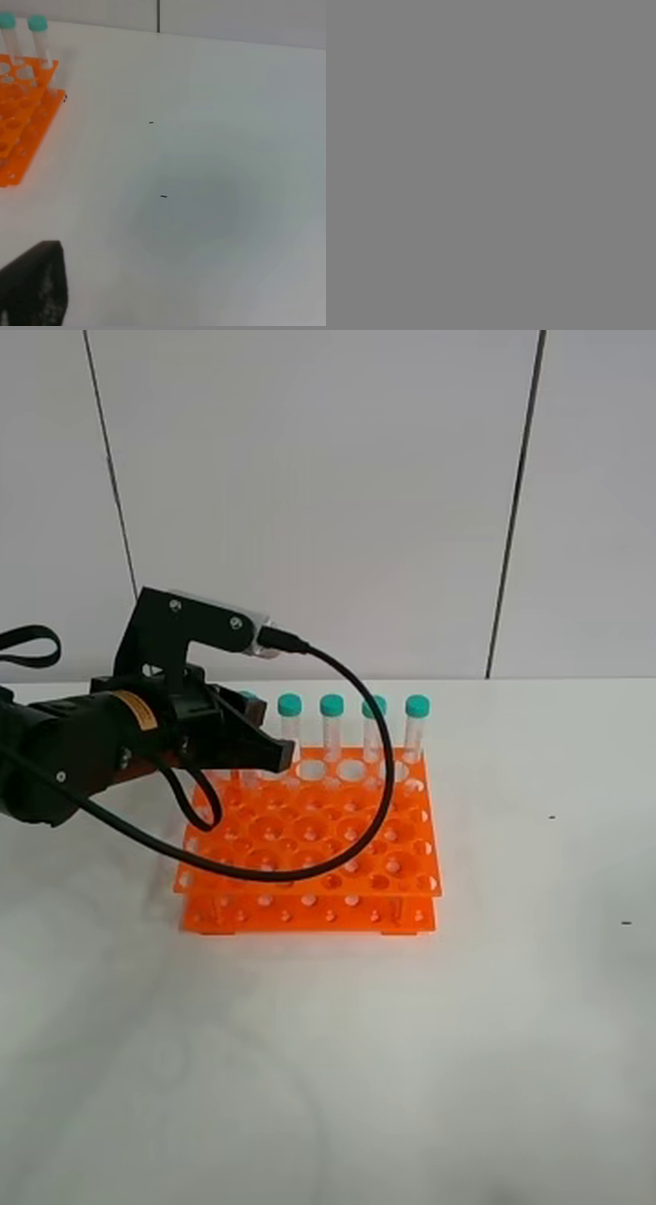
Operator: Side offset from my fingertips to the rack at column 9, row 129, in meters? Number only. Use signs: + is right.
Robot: -0.203
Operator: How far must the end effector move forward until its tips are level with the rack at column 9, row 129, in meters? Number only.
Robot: 0.347
